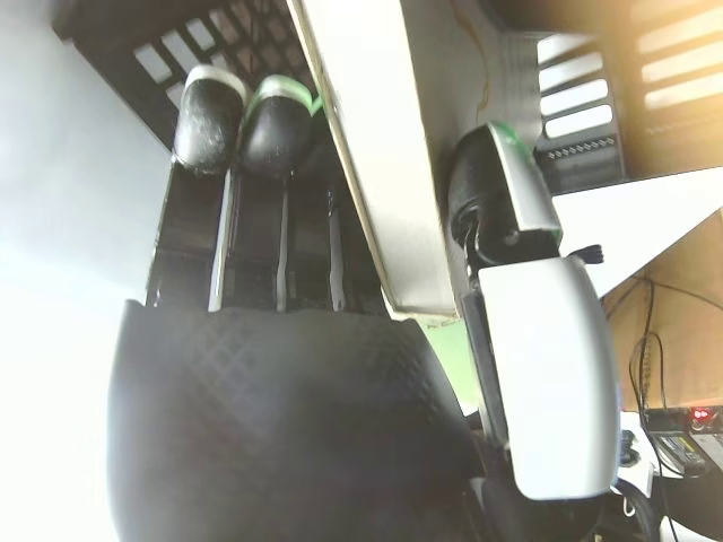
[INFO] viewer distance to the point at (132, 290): 31.0 cm
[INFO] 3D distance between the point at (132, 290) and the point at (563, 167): 41.7 cm
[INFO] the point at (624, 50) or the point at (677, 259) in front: The point at (624, 50)
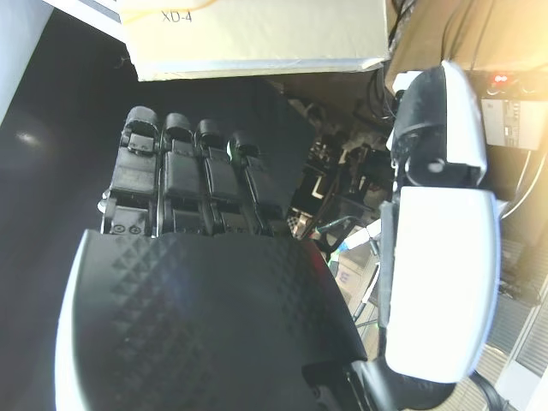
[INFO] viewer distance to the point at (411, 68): 65.5 cm
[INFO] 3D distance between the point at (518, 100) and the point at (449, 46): 18.8 cm
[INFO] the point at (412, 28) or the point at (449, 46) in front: The point at (449, 46)
